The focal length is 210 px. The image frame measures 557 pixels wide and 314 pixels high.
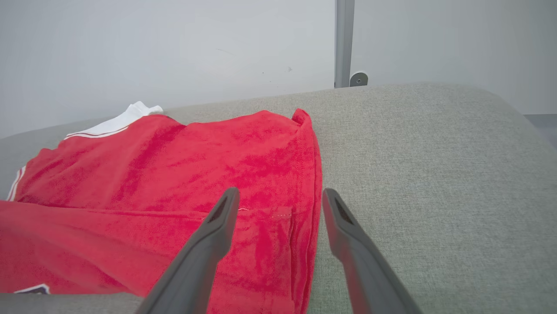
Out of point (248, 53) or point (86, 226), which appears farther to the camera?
point (248, 53)

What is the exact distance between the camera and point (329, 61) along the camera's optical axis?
0.490m

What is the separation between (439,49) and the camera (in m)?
0.521

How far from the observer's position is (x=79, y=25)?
460 mm

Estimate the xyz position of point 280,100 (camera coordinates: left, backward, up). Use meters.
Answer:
(-0.005, -0.338, 0.087)

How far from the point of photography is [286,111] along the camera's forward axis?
0.309 meters

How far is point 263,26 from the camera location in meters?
0.444

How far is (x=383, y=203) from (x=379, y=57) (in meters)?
0.491

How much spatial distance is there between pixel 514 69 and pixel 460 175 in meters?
0.610

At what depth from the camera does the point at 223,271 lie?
164mm

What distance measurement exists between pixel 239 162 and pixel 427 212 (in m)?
0.183

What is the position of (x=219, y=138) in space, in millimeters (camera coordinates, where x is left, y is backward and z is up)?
(75, -276, 22)

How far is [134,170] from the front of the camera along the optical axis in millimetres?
250

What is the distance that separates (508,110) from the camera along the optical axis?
26.2cm

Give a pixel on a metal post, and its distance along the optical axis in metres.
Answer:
(343,43), 0.483 metres

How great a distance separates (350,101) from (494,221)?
0.205 m

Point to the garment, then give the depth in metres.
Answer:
(196,157), 0.258 metres

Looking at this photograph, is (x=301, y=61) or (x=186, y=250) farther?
(x=301, y=61)
